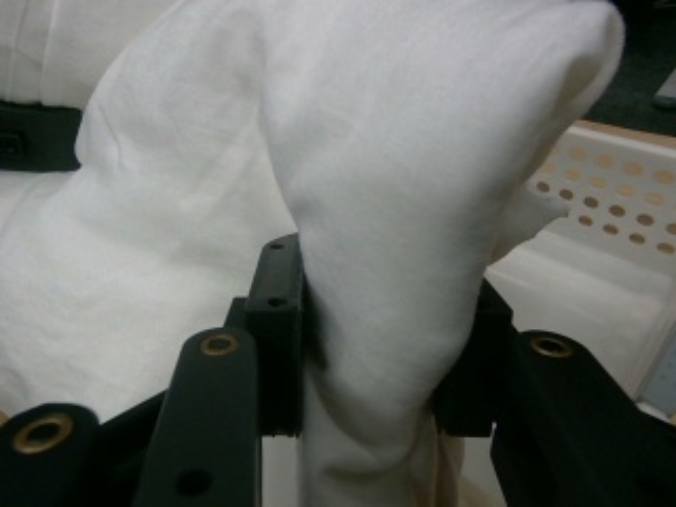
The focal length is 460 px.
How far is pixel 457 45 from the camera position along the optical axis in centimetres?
6.4

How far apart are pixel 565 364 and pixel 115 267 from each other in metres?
0.107

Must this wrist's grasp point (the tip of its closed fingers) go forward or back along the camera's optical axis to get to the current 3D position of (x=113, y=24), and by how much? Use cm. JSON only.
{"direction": "forward", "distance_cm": 3.2}

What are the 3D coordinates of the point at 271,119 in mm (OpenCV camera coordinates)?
(-14, -27, 93)

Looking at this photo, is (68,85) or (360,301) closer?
(360,301)

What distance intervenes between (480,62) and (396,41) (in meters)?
0.016

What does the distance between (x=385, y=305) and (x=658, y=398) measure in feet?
0.516

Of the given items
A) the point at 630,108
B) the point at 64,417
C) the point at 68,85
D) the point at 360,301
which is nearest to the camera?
the point at 64,417

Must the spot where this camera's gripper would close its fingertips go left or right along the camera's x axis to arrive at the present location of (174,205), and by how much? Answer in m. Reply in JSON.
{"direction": "left", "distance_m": 0.047}

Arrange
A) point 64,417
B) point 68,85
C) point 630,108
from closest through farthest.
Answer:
point 64,417, point 68,85, point 630,108

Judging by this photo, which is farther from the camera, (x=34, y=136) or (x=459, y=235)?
(x=34, y=136)

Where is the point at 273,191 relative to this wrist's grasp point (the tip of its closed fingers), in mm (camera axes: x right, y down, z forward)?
(-18, -22, 1)

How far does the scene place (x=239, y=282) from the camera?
0.358ft

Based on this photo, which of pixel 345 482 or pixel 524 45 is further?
pixel 345 482

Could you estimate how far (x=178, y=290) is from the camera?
11.3 centimetres

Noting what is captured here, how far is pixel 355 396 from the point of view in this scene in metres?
0.080

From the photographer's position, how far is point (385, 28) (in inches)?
2.90

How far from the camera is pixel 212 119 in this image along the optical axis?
11.8 cm

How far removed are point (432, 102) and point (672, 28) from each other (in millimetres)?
2040

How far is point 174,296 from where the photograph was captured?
112 mm

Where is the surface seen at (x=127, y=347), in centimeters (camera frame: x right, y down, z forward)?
(-5.0, 2.3, 10.7)

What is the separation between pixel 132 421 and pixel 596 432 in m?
0.060

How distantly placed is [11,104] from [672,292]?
0.340m

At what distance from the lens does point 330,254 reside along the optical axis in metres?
0.080

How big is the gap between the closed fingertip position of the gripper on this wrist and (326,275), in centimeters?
3.1

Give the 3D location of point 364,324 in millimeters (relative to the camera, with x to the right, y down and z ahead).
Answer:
(4, 12, 77)

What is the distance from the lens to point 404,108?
6.7cm
